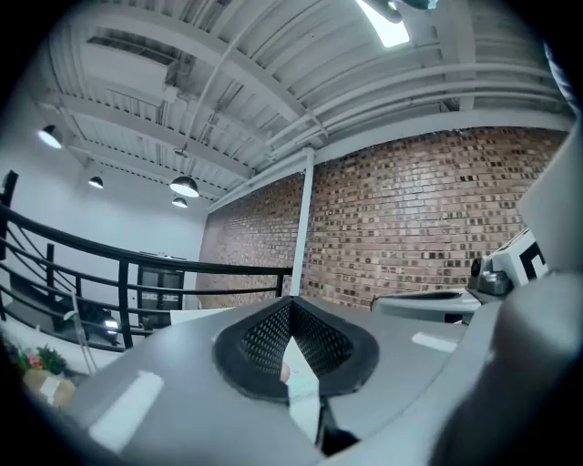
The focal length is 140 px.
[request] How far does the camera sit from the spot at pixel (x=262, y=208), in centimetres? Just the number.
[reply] 250.7
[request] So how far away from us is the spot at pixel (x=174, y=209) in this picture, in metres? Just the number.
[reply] 4.441
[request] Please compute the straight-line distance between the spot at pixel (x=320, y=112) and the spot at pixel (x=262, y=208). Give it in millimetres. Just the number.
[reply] 1786
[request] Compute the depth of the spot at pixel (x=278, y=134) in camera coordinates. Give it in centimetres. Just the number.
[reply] 158.0
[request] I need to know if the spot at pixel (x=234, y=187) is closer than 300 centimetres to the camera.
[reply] No
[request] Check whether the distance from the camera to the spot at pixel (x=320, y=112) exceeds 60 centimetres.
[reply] Yes
